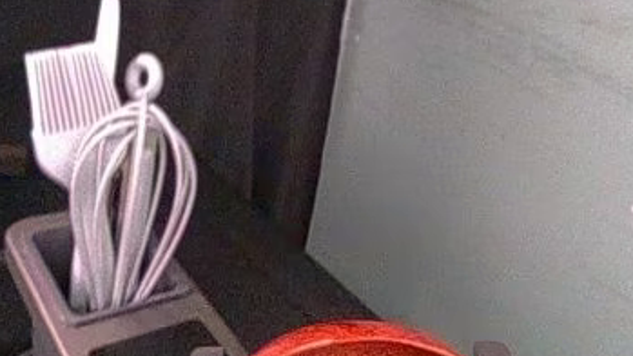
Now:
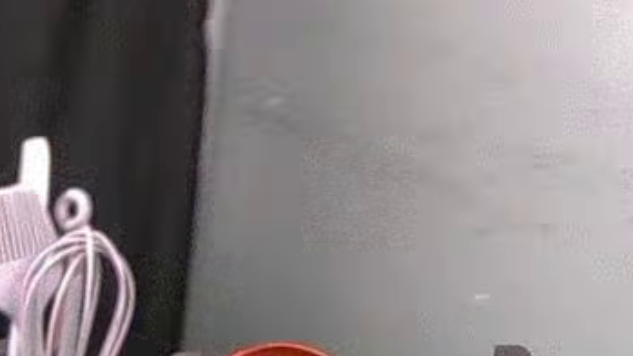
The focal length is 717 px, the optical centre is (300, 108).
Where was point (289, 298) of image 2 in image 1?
[421, 182]
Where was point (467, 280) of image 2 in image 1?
[619, 187]
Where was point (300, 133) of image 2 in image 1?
[447, 8]
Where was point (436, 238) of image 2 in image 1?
[589, 137]
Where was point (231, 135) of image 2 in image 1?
[373, 6]
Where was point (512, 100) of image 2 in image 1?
out of view
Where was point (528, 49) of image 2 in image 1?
out of view
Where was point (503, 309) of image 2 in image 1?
out of view
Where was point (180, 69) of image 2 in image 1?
out of view
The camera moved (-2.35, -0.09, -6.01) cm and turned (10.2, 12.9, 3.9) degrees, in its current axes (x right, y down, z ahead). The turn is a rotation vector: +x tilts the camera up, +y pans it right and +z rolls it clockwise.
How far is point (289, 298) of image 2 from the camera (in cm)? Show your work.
Same point in image 1: (421, 182)
Lens distortion: small
Corrected for the turn = (421, 182) rotated by (-10.2, -12.9, -3.9) degrees = (269, 310)
Parallax in x = 269 − 289 = -20 px
Pixels from centre = 269 − 300 = -31 px
Depth = (focal length × move right − pixels from centre × move ahead) ÷ parallax = (717 × (-2.35) − (-31) × (-6.01)) ÷ (-20) = (-1684.95 − 186.31) ÷ (-20) = -1871.26 ÷ (-20) = 93.6 cm
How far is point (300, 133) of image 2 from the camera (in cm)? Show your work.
Same point in image 1: (447, 8)
Lens distortion: small
Corrected for the turn = (447, 8) rotated by (-10.2, -12.9, -3.9) degrees = (280, 133)
Parallax in x = 280 − 300 = -20 px
Pixels from centre = 280 − 300 = -20 px
Depth = (focal length × move right − pixels from centre × move ahead) ÷ parallax = (717 × (-2.35) − (-20) × (-6.01)) ÷ (-20) = (-1684.95 − 120.2) ÷ (-20) = -1805.15 ÷ (-20) = 90.3 cm
